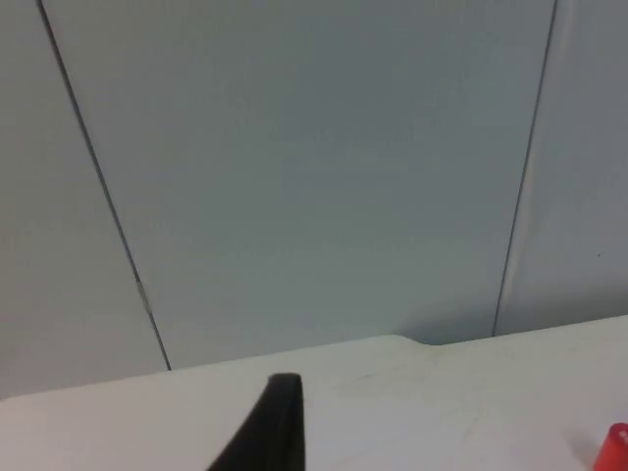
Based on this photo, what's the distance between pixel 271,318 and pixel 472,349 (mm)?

244

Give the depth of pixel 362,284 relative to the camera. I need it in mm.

696

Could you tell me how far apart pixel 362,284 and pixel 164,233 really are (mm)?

233

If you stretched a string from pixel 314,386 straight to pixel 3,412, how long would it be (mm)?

354

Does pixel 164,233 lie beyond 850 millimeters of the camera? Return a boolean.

false

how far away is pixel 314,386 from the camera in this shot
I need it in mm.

694

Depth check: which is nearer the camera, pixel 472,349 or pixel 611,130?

pixel 611,130

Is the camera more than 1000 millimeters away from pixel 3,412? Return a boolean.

false

